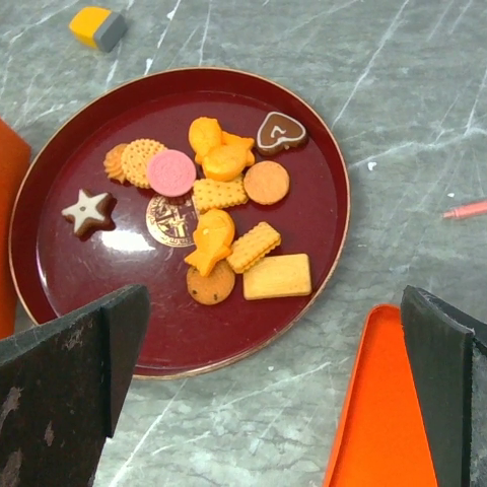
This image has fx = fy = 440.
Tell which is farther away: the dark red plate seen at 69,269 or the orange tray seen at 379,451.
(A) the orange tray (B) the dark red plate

(B) the dark red plate

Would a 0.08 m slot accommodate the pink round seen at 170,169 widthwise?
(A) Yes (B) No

(A) Yes

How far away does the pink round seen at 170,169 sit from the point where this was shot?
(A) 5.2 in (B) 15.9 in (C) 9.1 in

(B) 15.9 in

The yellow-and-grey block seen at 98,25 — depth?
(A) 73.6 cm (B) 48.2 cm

(B) 48.2 cm

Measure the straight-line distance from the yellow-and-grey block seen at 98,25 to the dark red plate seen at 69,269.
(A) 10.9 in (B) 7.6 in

(A) 10.9 in

